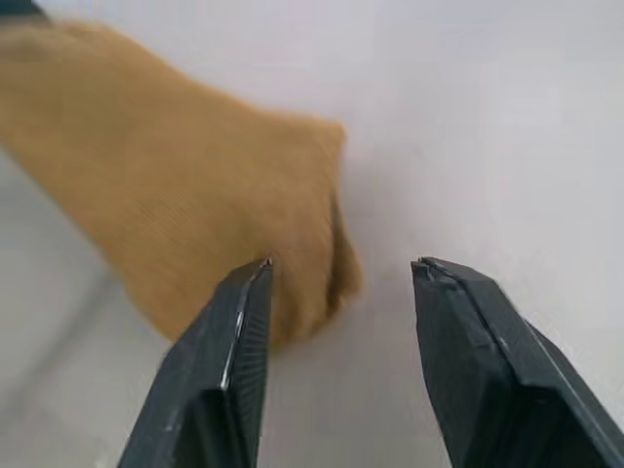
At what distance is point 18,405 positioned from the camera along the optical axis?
0.120 m

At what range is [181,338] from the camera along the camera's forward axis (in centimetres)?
6.7

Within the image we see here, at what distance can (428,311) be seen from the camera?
0.276ft

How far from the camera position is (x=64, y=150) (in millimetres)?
129

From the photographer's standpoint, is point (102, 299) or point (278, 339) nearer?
point (278, 339)

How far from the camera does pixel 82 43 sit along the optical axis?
149mm

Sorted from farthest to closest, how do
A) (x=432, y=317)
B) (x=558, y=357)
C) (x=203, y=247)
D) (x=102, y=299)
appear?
(x=102, y=299) > (x=203, y=247) > (x=432, y=317) > (x=558, y=357)

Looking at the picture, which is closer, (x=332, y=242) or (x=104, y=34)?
(x=332, y=242)

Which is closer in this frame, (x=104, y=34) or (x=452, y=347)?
(x=452, y=347)

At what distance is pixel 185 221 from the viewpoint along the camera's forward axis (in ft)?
0.355

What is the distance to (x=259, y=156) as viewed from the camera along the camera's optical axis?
11.7cm

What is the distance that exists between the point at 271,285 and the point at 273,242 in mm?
12

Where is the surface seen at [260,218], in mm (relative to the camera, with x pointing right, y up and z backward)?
(-12, 4, -103)

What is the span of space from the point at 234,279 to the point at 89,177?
0.075 m

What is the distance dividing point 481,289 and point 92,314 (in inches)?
4.75

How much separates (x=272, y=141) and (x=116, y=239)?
54 millimetres

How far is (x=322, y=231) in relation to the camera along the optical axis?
104mm

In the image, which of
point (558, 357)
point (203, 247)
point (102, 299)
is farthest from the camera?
point (102, 299)

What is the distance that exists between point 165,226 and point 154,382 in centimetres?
5.7

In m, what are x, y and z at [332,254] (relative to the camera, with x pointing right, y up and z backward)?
(0.008, -0.006, -0.112)

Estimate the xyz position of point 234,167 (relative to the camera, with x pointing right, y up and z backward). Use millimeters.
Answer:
(-21, 21, -117)

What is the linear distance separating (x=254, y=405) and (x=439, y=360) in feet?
0.122

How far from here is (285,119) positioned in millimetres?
126
